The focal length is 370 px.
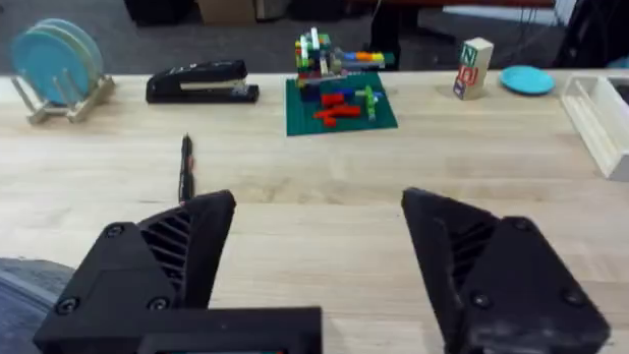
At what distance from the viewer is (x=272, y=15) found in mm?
3172

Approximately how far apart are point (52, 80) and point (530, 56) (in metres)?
2.69

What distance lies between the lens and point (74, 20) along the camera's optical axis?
11.263 feet

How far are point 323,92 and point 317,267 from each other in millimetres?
297

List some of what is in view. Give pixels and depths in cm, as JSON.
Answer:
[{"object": "bag", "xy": [10, 289], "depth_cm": 26.6}, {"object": "black pen", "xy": [185, 168], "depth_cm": 48.0}]

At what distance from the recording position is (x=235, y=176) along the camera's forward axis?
1.560ft

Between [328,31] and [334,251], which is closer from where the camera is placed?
[334,251]

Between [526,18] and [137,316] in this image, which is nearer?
[137,316]

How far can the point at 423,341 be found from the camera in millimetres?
317

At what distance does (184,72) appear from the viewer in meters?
0.59

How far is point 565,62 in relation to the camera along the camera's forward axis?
2.25m

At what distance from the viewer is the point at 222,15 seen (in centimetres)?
313.8

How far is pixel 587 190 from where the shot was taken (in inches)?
16.82

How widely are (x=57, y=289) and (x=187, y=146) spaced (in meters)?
0.28

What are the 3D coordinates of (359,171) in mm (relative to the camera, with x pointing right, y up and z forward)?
(57, 7, 471)

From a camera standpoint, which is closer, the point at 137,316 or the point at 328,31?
the point at 137,316

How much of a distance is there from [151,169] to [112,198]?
0.06m

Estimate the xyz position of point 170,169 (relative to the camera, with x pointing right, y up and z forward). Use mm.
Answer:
(-190, 10, 492)
